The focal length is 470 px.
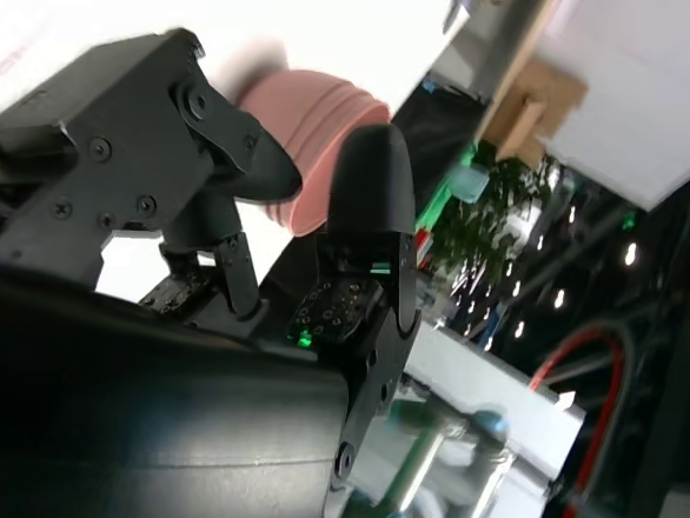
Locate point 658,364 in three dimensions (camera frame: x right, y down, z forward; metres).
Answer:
(2.257, 0.759, 3.244)

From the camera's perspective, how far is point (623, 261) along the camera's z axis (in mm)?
4623

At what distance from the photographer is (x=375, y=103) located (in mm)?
327

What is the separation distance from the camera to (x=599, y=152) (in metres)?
2.21

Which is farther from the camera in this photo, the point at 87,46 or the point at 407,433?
the point at 407,433

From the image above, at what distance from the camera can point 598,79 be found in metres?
1.95

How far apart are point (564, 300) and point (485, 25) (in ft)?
15.21

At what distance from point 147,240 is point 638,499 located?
3501mm

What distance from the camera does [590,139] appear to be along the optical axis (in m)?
2.17

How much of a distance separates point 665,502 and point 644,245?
2515 mm

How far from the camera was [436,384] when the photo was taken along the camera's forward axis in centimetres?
205.2

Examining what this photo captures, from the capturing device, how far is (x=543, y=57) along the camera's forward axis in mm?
1986

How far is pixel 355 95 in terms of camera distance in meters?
0.32

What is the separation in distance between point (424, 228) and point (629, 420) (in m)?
3.08

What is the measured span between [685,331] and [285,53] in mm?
3673

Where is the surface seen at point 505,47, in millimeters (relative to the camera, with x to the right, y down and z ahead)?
(617, -813, 1745)

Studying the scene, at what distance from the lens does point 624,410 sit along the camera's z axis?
338.3 cm

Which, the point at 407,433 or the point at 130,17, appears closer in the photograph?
the point at 130,17

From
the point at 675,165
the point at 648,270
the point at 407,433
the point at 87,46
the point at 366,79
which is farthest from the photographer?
the point at 648,270

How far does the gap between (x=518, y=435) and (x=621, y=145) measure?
1.43 metres

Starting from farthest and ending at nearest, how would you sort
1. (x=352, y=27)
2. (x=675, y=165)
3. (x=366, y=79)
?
(x=675, y=165), (x=366, y=79), (x=352, y=27)

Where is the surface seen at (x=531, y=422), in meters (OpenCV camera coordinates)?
(0.836, 0.731, 2.051)

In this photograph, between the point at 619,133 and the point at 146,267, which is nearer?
the point at 146,267
